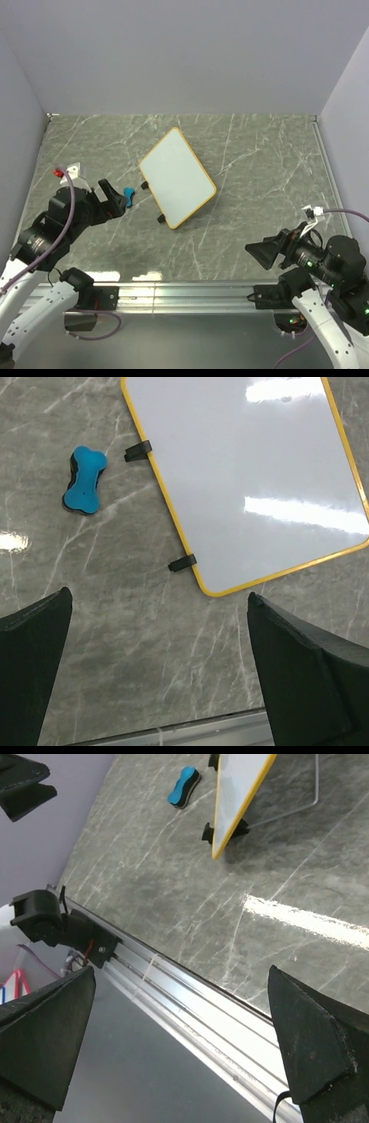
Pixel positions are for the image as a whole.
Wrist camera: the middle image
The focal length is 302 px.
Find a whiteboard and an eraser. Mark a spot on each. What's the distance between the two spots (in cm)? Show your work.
Whiteboard: at (249, 477), depth ≈ 35.2 cm
Eraser: at (84, 481), depth ≈ 33.0 cm
Gap across the image ≈ 18.8 cm
Depth gap = 35.2 − 33.0 = 2.2 cm
Total distance = √(gap across the image² + depth gap²) = √(18.8² + 2.2²) = 18.9 cm
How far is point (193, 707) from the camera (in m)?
0.390
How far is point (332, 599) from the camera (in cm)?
53.0
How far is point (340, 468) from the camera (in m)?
0.330
